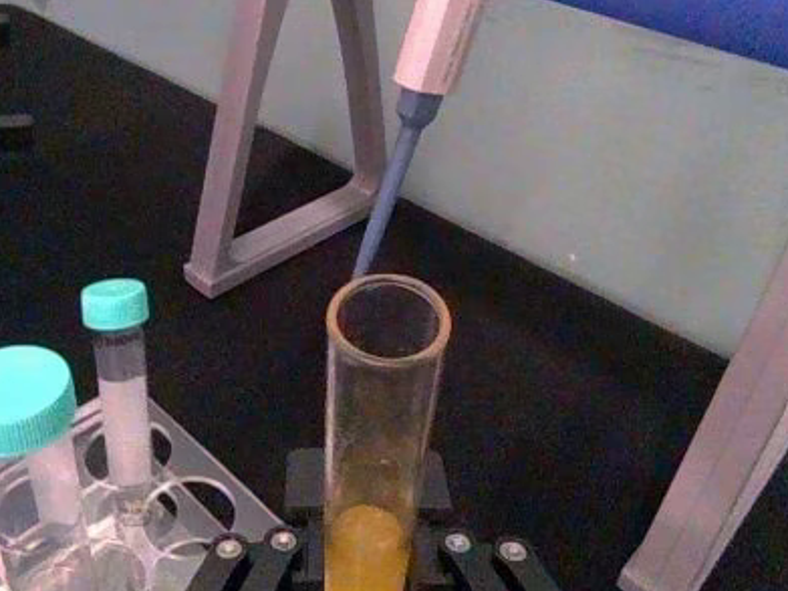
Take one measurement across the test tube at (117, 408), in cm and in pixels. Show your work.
Real size ≈ 8.2 cm
Endpoints: (114, 279), (120, 521)
Size in the image = √((120 − 114)² + (521 − 279)²) = 242 px
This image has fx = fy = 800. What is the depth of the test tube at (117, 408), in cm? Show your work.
Distance = focal length × real size ÷ size in the image = 800 × 8.2 ÷ 242 = 27.1 cm
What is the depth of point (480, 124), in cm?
50.1
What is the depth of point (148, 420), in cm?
27.8
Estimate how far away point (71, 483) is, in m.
0.24
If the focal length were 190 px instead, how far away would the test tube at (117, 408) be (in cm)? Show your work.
Distance = focal length × real size ÷ size in the image = 190 × 8.2 ÷ 242 = 6.4 cm
